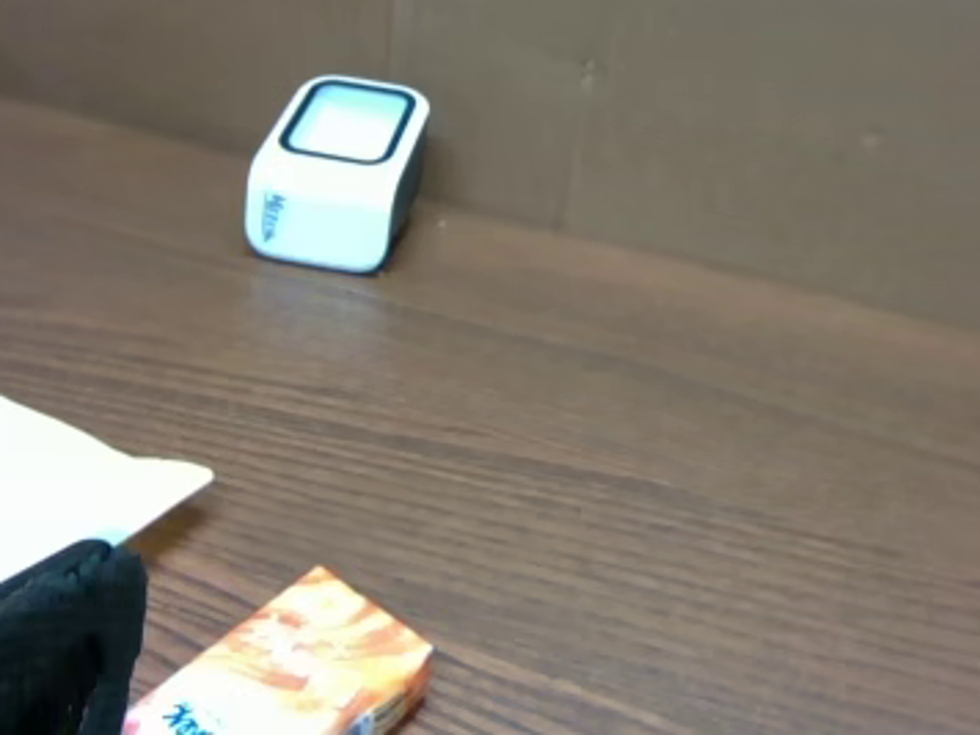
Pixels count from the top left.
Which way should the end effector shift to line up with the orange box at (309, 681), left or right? left
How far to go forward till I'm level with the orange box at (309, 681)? 112 millimeters
